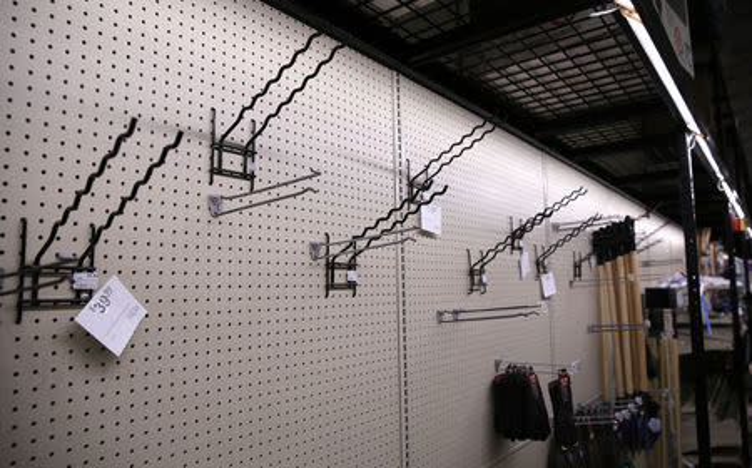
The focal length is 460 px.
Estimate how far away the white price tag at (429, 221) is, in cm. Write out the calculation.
Endpoints: (431, 204), (431, 236)
True size: about 13.3 cm
Apparent size = 236 - 204 = 32 px
Depth = focal length * true size / apparent size = 460 * 13.3 / 32 = 191.2 cm
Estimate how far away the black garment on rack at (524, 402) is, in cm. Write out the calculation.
Endpoints: (520, 364), (520, 441)
True size: about 36.2 cm
Apparent size = 441 - 364 = 77 px
Depth = focal length * true size / apparent size = 460 * 36.2 / 77 = 216.3 cm
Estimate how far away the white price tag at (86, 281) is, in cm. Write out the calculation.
Endpoints: (71, 281), (98, 281)
True size: about 5.4 cm
Apparent size = 98 - 71 = 27 px
Depth = focal length * true size / apparent size = 460 * 5.4 / 27 = 92.0 cm
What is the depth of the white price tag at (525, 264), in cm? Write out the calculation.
Endpoints: (523, 250), (525, 278)
True size: about 16.5 cm
Apparent size = sqrt((525 - 523)^2 + (278 - 250)^2) = 28 px
Depth = focal length * true size / apparent size = 460 * 16.5 / 28 = 271.1 cm
